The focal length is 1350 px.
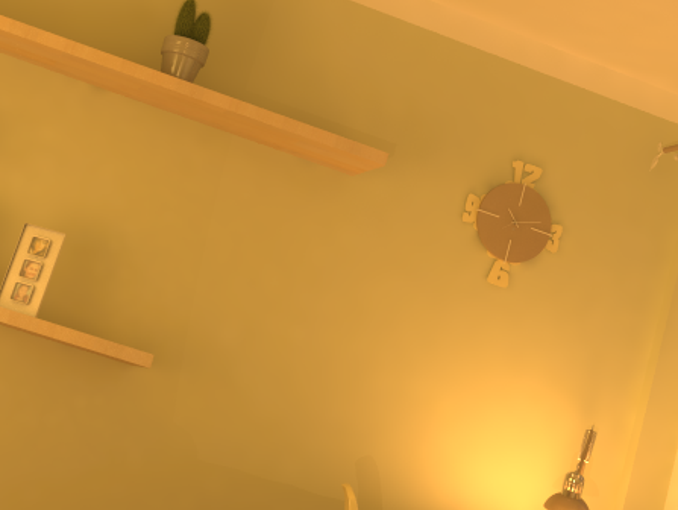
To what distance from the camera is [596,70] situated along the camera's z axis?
476 centimetres

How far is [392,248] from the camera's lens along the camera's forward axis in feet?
14.7

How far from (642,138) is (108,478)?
7.15ft

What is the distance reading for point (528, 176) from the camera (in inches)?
183

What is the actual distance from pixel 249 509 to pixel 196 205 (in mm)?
966

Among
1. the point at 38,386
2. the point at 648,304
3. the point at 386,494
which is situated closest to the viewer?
the point at 38,386

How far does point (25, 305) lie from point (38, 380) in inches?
12.4

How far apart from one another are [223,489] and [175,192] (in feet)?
3.09

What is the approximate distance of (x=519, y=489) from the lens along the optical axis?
457 cm

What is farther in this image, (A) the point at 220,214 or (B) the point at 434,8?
(B) the point at 434,8

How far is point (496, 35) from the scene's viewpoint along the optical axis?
4.64 m

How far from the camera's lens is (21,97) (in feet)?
13.4

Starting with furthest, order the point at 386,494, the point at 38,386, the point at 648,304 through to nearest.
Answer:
the point at 648,304
the point at 386,494
the point at 38,386

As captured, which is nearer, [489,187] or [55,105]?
[55,105]

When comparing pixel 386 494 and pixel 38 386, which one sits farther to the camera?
pixel 386 494

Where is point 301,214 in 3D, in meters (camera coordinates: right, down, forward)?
(-0.12, -0.13, 4.38)

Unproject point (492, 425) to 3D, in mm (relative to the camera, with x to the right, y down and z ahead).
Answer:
(499, 559, 4556)

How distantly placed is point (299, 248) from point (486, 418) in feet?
2.77

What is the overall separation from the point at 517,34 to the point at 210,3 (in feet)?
3.58

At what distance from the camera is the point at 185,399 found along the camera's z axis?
13.8 feet

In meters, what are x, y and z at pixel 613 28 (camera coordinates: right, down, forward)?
(0.88, -0.73, 4.39)

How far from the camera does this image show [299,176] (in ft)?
14.4

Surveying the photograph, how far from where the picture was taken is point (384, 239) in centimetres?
447
